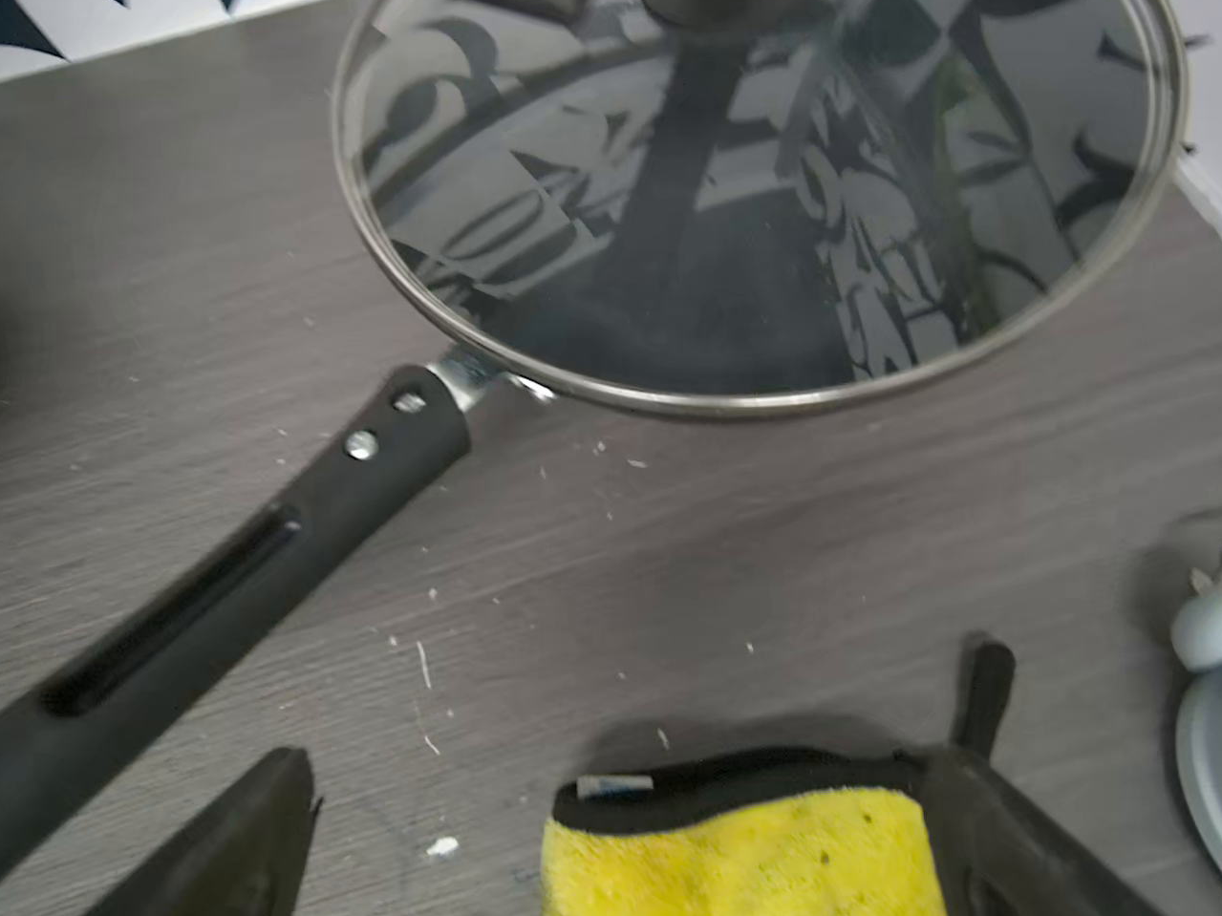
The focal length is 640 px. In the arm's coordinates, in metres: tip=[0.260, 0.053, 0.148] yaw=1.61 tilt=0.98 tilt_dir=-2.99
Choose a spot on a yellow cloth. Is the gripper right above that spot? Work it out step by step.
Yellow cloth: at (743, 887)
Going straight down, the gripper lands at: (696, 785)
Gap right in the picture ≈ 0.013 m
Gap up in the picture ≈ -0.024 m
Picture right, in the arm's axes = (cos(yaw), sin(yaw)) = (cos(1.61), sin(1.61)) = (-0.039, 0.999)
Picture up, in the arm's axes = (-sin(yaw), cos(yaw)) = (-0.999, -0.039)
Move = gap right * picture right + gap up * picture up = 0.013 * (-0.039, 0.999) + (-0.024) * (-0.999, -0.039) = (0.023, 0.014) m
Target = tip + move = (0.260, 0.053) + (0.023, 0.014) = (0.283, 0.067) m
Length of the move = sqrt(0.023^2 + 0.014^2) = 0.027 m
Lined up (within 0.02 m)? 0.027 >= 0.02, so no
